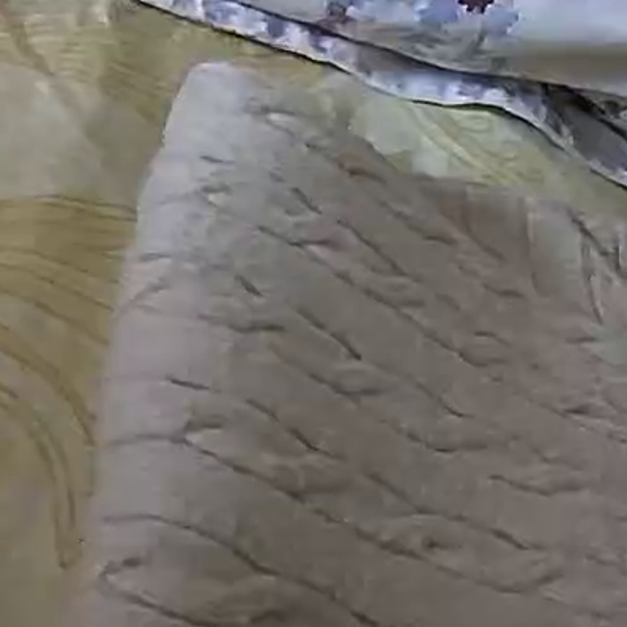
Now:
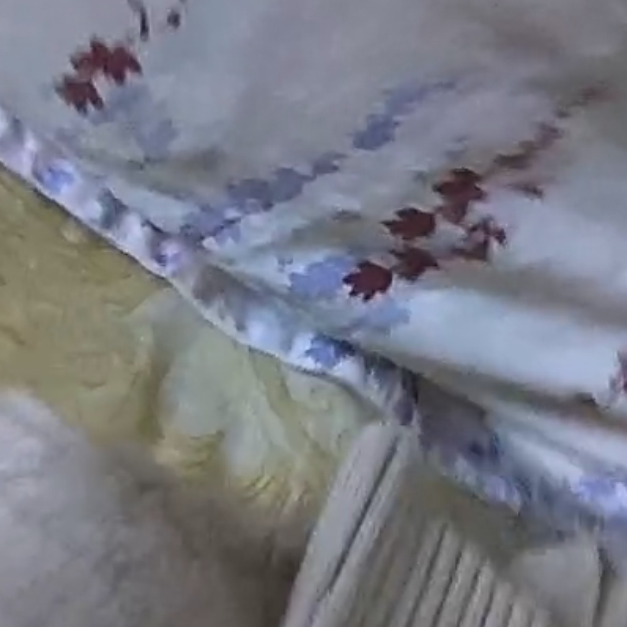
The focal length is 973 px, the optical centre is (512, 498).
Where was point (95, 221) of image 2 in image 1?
[264, 35]
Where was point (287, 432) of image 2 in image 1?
[463, 147]
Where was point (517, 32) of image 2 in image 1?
out of view
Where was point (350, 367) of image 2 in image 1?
[497, 94]
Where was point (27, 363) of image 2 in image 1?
hidden
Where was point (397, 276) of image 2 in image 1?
out of view
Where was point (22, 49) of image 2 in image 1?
out of view
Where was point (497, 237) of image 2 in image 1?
out of view
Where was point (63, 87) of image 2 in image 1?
out of view
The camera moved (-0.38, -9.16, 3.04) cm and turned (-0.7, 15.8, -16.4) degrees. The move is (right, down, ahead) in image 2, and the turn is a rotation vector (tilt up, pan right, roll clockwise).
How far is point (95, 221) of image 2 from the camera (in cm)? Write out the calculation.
Same point in image 1: (264, 35)
Lens distortion: too large to triangulate
Estimated depth ≈ 17.6 cm
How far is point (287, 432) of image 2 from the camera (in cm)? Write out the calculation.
Same point in image 1: (463, 147)
Lens distortion: too large to triangulate
Estimated depth ≈ 20.5 cm
